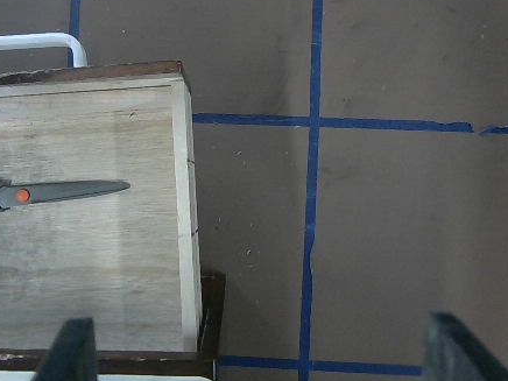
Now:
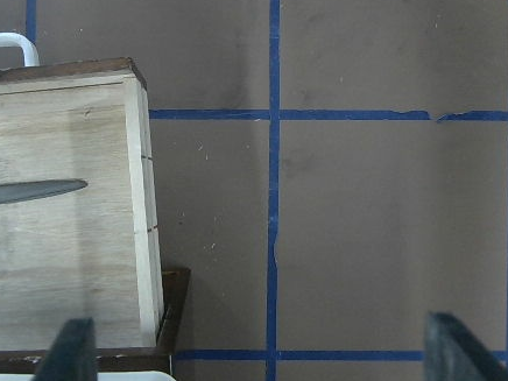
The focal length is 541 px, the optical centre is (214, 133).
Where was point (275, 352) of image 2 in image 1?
[308, 362]
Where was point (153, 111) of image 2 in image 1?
[194, 114]
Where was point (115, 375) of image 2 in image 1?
[161, 379]
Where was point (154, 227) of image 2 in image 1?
[196, 231]
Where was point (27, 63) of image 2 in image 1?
[76, 63]
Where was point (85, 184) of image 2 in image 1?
[128, 186]
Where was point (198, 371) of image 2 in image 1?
[230, 377]
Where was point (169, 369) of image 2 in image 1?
[212, 375]
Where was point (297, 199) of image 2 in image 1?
[335, 208]
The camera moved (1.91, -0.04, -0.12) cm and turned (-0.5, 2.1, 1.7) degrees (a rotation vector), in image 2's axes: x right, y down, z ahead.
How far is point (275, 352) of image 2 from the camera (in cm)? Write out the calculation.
Same point in image 1: (308, 362)
Lens distortion: small
Without the rotation = (308, 362) rotated by (0.5, -2.1, -1.7) degrees = (294, 353)
Parallax in x = 294 - 275 = 19 px
Pixels from centre = 294 - 214 = 80 px
Depth = (focal length · move right - pixels from centre · move ahead) / parallax = (541 · 1.91 - 80 · (-0.12)) / 19 = (1033.31 - (-9.6)) / 19 = 1042.91 / 19 = 54.9 cm
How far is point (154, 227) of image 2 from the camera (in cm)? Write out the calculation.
Same point in image 1: (196, 231)
Lens distortion: small
Without the rotation = (196, 231) rotated by (0.5, -2.1, -1.7) degrees = (179, 227)
Parallax in x = 179 - 154 = 25 px
Pixels from centre = 179 - 214 = -35 px
Depth = (focal length · move right - pixels from centre · move ahead) / parallax = (541 · 1.91 - (-35) · (-0.12)) / 25 = (1033.31 - 4.2) / 25 = 1029.11 / 25 = 41.2 cm
